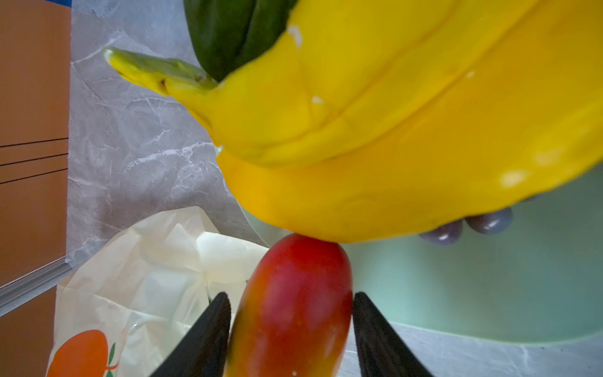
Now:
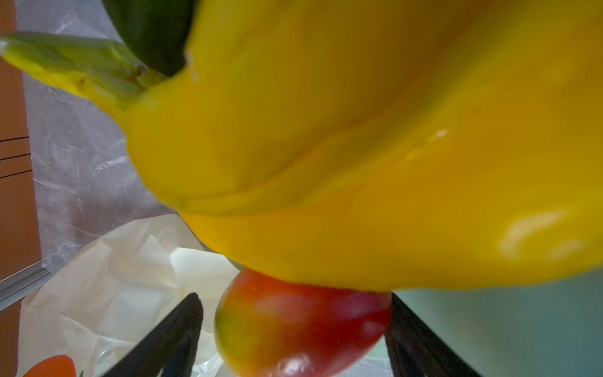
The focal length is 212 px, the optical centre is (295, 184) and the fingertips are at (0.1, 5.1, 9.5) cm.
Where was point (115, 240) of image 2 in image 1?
[144, 229]
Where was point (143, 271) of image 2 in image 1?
[169, 257]
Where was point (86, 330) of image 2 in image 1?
[119, 306]
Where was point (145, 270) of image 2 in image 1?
[171, 256]
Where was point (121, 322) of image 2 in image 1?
[151, 299]
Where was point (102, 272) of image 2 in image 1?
[132, 256]
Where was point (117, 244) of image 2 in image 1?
[146, 232]
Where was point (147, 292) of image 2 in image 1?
[174, 274]
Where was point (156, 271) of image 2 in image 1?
[181, 258]
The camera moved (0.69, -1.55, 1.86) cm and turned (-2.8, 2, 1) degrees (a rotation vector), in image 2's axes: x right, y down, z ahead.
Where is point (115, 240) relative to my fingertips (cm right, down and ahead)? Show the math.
Same point in image 1: (144, 229)
Lens distortion: small
Corrected for the turn = (144, 229) rotated by (2.8, -2, -1) degrees = (135, 222)
Shift in x = 135 - 115 = 20 px
Pixels from centre = 135 - 295 = -160 px
Depth = (focal length * move right - pixels from centre * move ahead) / shift = (212 * 0.69 - (-160) * 1.86) / 20 = (146.28 - (-297.6)) / 20 = 443.88 / 20 = 22.2 cm
Right of the camera: about -18.9 cm
Down from the camera: about 5.5 cm
Offset = (right, down, depth) - fingertips = (-18.9, 5.5, 22.2) - (0.1, 5.1, 9.5) = (-19.0, 0.4, 12.7) cm
Between the fingers? no
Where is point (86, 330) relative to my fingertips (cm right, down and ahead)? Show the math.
Same point in image 1: (119, 306)
Lens distortion: small
Corrected for the turn = (119, 306) rotated by (2.8, -2, -1) degrees = (113, 299)
Shift in y = 299 - 330 = -31 px
Pixels from centre = 299 - 184 = 115 px
Depth = (focal length * move down - pixels from centre * move ahead) / shift = (212 * (-1.55) - 115 * 1.86) / (-31) = (-328.6 - 213.9) / (-31) = -542.5 / (-31) = 17.5 cm
Right of the camera: about -17.3 cm
Down from the camera: about 11.3 cm
Offset = (right, down, depth) - fingertips = (-17.3, 11.3, 17.5) - (0.1, 5.1, 9.5) = (-17.4, 6.2, 8.0) cm
Between the fingers? no
